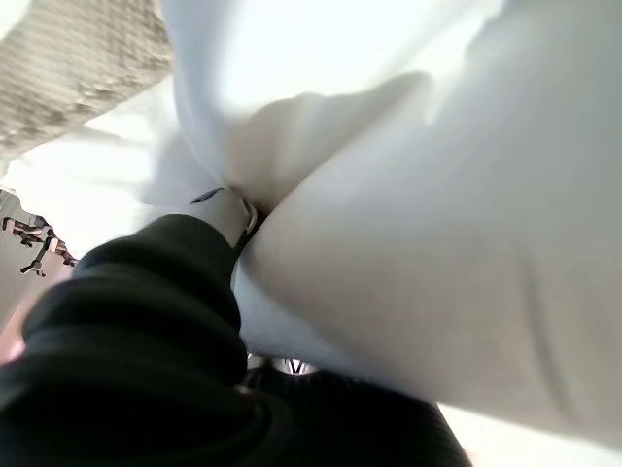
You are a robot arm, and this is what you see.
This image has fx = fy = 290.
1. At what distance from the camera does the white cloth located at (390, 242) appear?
10.2 cm.
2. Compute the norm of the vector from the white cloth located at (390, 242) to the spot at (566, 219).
6.3 cm.
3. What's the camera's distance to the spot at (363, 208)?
10.3 cm.
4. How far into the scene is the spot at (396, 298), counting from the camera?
10.1 cm.
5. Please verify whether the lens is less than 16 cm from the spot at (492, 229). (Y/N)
Y.
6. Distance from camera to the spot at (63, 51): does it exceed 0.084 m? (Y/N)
Y.
